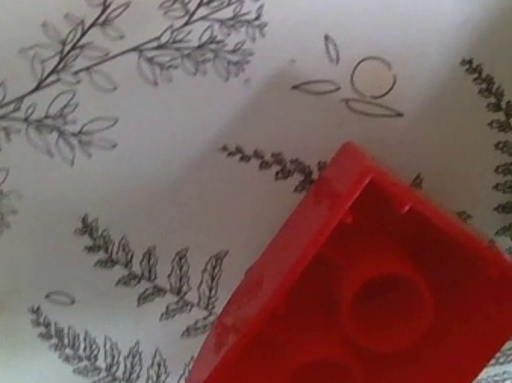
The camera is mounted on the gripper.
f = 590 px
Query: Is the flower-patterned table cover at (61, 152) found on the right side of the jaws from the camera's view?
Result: No
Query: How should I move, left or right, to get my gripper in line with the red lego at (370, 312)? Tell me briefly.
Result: Right, that's it.
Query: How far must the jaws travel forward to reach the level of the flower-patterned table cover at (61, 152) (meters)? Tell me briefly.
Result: Something like 0.020 m.
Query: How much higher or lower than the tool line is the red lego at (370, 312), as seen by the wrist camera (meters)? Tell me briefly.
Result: A correction of 0.009 m up.
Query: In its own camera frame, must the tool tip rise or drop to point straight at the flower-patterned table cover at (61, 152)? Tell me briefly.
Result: Head up to aim at the flower-patterned table cover at (61, 152).
